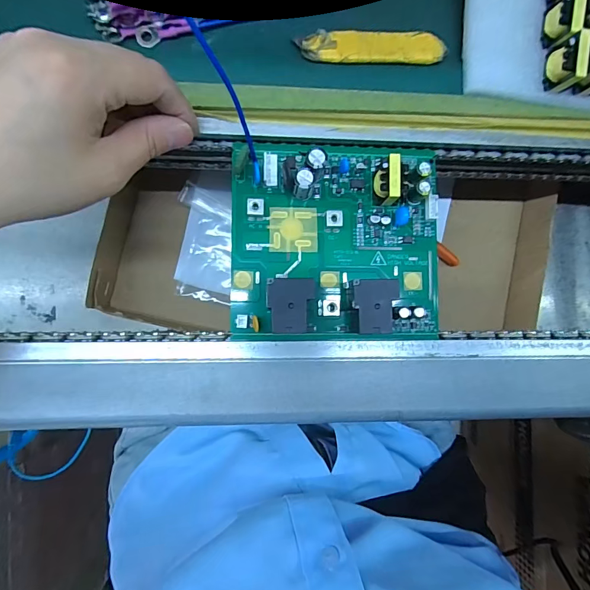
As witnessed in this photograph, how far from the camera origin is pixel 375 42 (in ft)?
0.75

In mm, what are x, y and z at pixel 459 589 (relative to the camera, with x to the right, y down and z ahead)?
(85, 152, 195)

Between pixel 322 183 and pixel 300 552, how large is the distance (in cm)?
21.7

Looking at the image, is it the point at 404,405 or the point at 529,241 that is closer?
the point at 404,405

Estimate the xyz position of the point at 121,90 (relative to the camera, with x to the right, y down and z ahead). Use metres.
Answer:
(-0.076, -0.090, 0.164)

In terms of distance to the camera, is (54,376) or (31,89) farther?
(54,376)

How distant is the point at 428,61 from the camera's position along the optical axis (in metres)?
0.23

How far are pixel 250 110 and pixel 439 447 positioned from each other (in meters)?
0.36

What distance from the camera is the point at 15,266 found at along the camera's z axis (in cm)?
31.9

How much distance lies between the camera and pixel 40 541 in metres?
0.55

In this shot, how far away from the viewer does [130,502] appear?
0.35 meters

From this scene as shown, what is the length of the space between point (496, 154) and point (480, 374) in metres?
0.14

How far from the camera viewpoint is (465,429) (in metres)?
0.70

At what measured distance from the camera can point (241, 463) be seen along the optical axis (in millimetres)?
324

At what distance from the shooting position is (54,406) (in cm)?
20.4

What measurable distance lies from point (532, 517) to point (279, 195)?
58.7 cm

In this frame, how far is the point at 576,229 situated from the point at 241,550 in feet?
1.31

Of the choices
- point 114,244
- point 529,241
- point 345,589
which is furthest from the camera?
point 529,241

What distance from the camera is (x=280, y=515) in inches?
9.18

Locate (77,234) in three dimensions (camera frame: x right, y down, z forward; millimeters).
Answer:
(-182, -51, 312)

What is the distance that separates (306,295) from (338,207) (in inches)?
2.52

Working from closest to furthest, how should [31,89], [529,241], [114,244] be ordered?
[31,89]
[114,244]
[529,241]

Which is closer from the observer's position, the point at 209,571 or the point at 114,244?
the point at 209,571
